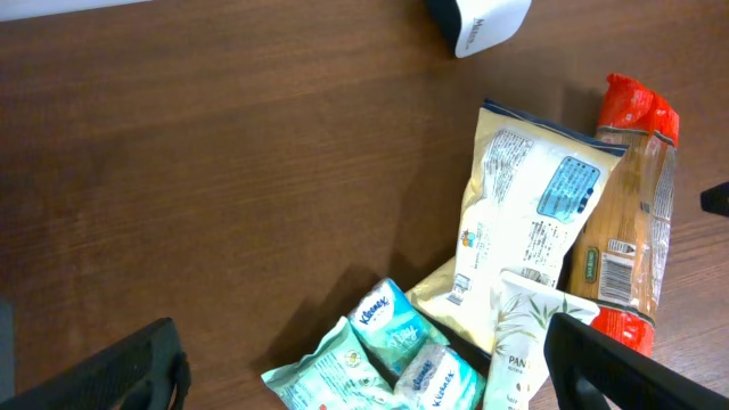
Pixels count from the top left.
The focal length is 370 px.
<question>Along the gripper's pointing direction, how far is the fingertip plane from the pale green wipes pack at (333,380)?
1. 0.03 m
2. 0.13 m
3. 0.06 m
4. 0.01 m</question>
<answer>2.</answer>
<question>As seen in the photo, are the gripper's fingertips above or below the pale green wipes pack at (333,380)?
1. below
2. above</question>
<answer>2.</answer>
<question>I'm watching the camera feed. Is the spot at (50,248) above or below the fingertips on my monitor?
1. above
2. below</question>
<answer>1.</answer>
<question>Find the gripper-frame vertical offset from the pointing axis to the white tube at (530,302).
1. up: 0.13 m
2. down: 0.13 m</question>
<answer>2.</answer>
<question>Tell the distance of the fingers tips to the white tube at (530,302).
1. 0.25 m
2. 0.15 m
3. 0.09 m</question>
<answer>1.</answer>
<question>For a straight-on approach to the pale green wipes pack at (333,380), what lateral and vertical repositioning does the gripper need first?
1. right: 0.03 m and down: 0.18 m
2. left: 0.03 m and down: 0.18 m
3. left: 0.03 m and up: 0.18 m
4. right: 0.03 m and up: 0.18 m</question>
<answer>2.</answer>
